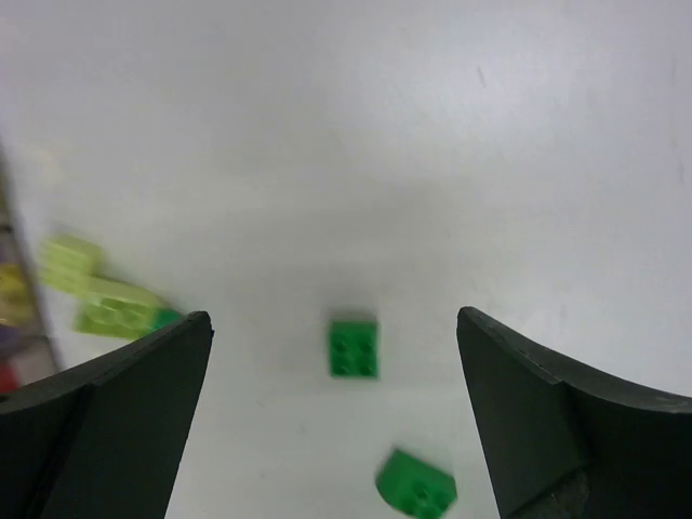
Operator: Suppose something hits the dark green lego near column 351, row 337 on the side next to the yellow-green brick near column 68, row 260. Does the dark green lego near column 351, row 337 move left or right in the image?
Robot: right
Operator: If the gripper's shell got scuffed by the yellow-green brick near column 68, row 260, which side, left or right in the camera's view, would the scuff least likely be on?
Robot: right
